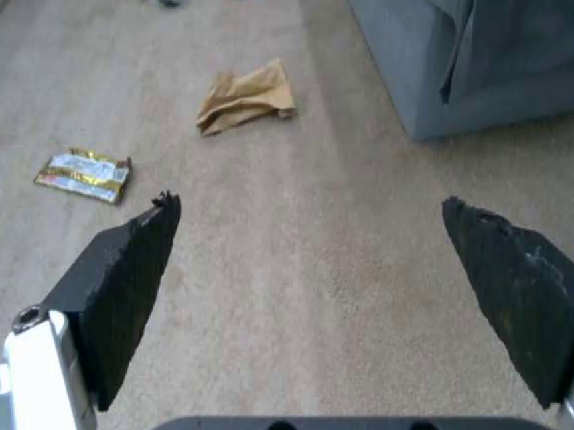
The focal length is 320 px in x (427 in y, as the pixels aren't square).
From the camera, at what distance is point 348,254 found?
446mm

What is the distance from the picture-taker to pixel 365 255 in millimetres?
443

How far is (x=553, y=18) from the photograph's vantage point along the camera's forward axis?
0.354 m

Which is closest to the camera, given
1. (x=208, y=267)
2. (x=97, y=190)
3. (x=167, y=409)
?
(x=167, y=409)

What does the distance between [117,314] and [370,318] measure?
0.366 metres

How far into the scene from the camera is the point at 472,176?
0.487m

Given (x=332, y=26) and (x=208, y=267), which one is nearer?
(x=208, y=267)

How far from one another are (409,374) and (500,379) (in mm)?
94

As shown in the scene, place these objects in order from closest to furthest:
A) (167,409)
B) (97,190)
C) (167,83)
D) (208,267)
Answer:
(167,409) → (208,267) → (97,190) → (167,83)

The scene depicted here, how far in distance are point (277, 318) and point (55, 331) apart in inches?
14.47

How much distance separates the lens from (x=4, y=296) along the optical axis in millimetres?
480

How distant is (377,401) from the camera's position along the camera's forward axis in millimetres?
353

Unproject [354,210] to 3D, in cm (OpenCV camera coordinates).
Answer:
(10.1, -0.5, 48.2)

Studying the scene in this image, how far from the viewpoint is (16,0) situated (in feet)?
3.572

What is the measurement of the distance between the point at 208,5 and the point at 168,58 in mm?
207

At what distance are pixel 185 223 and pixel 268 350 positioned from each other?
0.690 feet

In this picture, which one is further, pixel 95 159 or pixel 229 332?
pixel 95 159

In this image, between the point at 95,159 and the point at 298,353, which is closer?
the point at 298,353

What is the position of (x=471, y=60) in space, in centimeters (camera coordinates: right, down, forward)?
(21.1, -13.2, 36.4)

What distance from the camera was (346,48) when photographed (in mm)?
703

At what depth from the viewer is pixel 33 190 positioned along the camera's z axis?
59.2cm

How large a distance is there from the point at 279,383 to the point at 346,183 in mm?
250

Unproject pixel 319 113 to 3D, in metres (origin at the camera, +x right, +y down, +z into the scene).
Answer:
(0.061, -0.144, 0.604)
